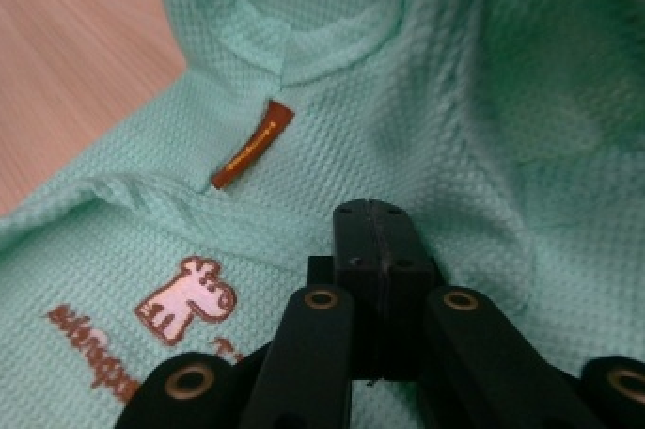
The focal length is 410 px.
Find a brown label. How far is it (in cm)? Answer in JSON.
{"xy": [252, 145], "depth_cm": 13.1}
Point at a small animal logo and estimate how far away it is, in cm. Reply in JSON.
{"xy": [185, 294], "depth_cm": 11.4}
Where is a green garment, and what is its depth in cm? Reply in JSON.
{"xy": [536, 166], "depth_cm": 9.3}
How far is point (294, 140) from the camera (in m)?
0.121
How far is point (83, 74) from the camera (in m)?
0.154
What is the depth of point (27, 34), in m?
0.165
